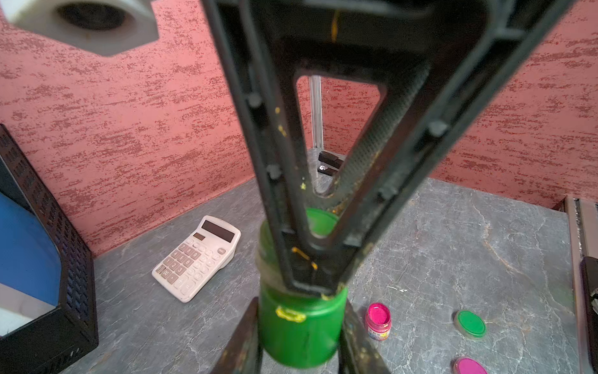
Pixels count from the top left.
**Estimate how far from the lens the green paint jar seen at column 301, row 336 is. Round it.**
3 inches

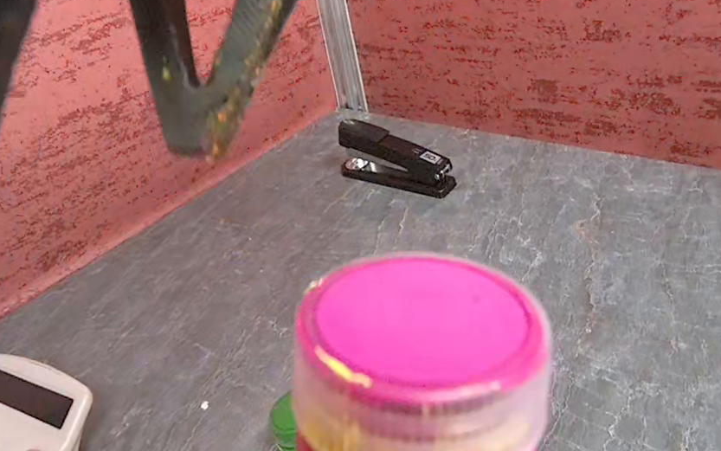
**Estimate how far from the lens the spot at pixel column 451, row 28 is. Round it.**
30 inches

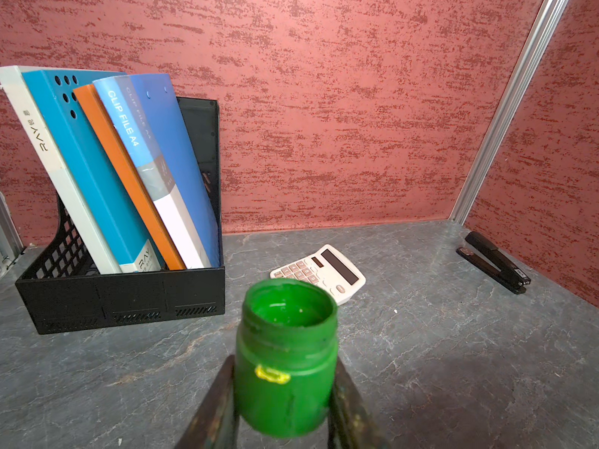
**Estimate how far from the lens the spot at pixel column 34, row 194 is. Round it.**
18 inches

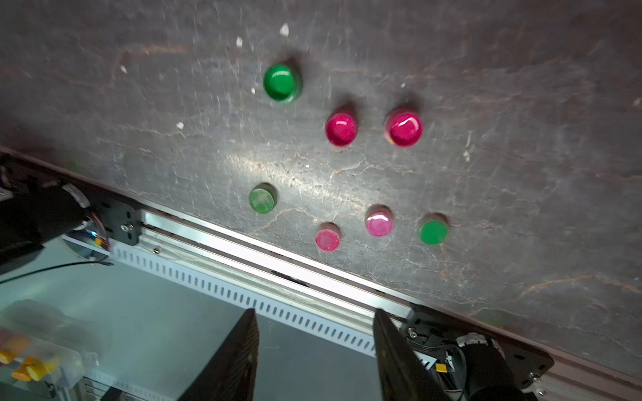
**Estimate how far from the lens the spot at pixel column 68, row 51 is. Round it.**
10 inches

